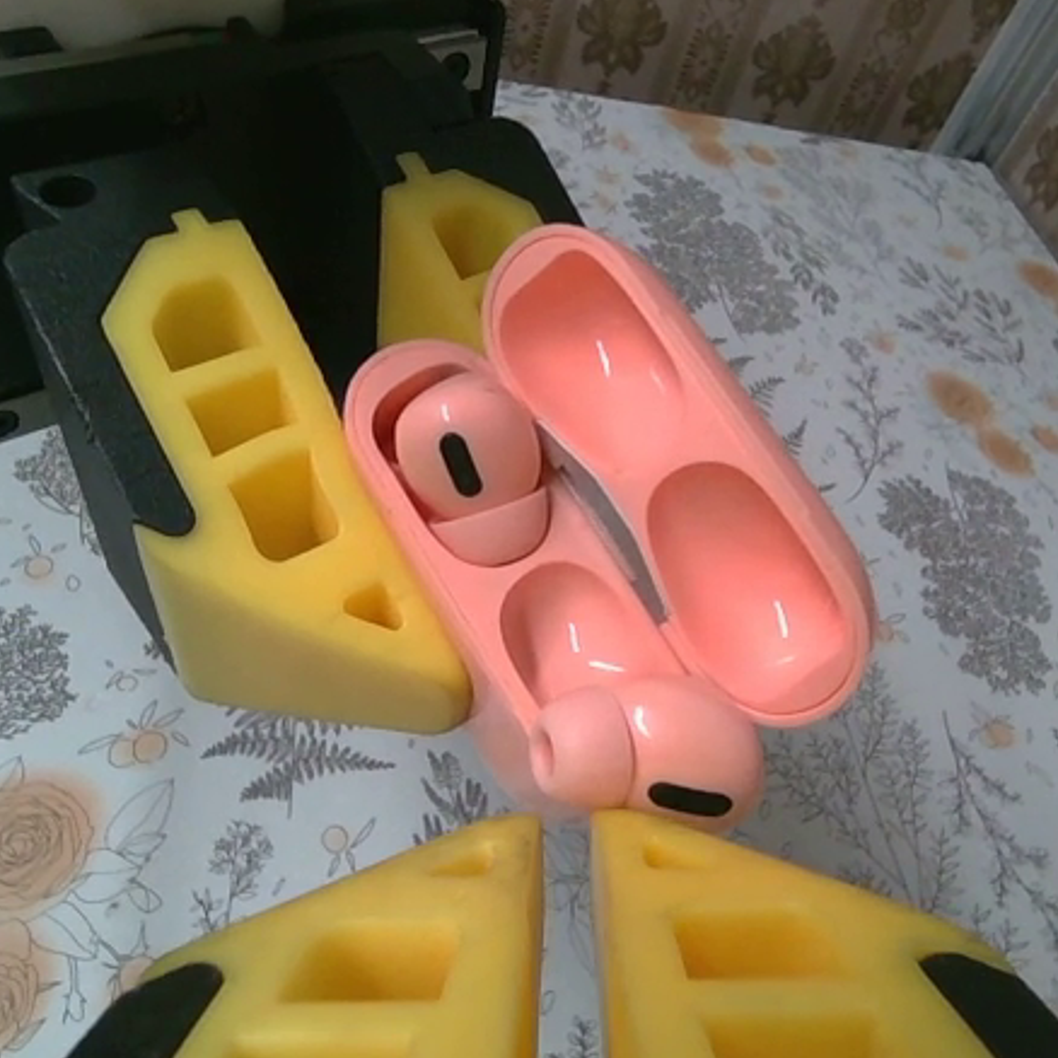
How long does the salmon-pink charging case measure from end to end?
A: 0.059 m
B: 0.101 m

A

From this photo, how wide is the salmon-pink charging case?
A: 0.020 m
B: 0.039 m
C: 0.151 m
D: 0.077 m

B

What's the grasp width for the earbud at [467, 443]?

0.015 m

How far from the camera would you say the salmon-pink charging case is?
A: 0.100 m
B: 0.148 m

A

